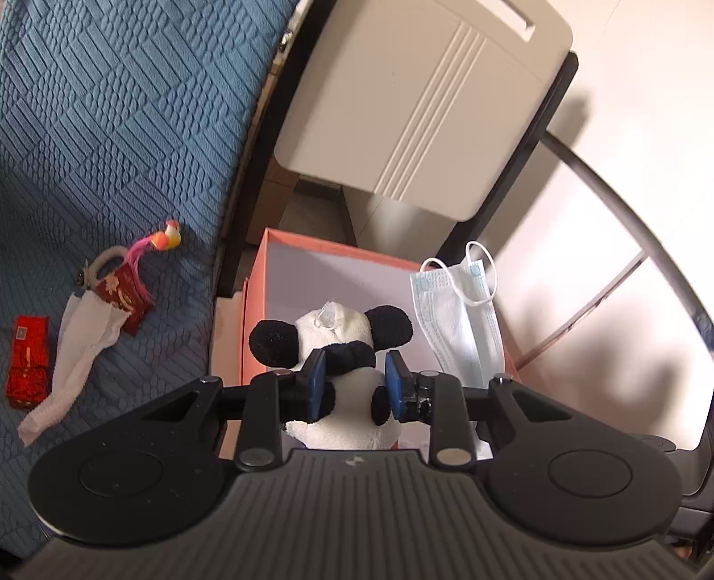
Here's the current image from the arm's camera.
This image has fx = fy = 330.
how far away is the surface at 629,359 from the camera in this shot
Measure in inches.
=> Approximately 12.6 in.
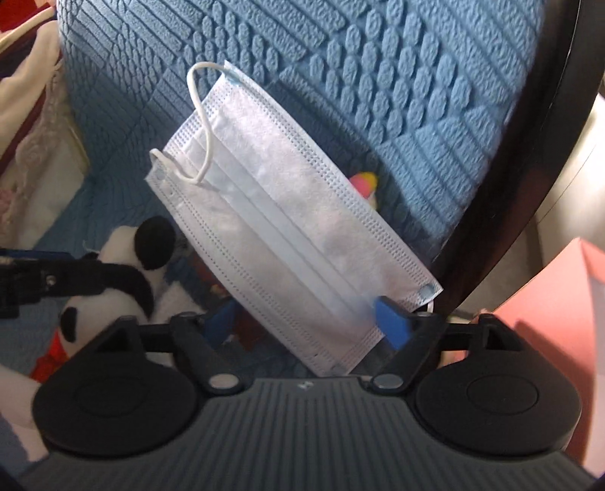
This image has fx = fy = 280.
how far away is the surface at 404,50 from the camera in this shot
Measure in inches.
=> Approximately 3.6 in.
